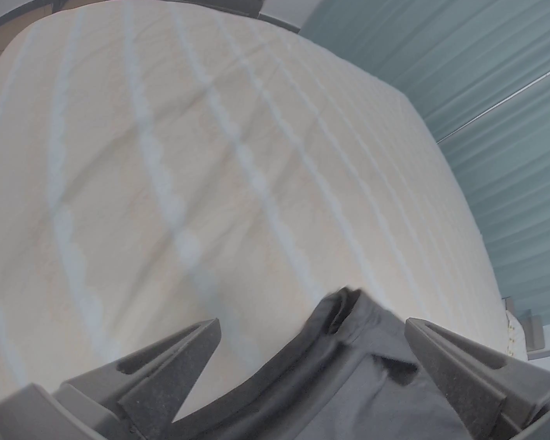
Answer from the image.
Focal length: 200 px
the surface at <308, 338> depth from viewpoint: 14.2 centimetres
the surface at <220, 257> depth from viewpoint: 14.4 centimetres
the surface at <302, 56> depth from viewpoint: 35.7 centimetres
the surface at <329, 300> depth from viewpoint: 16.5 centimetres
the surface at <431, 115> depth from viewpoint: 98.3 centimetres
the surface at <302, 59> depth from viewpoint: 34.9 centimetres
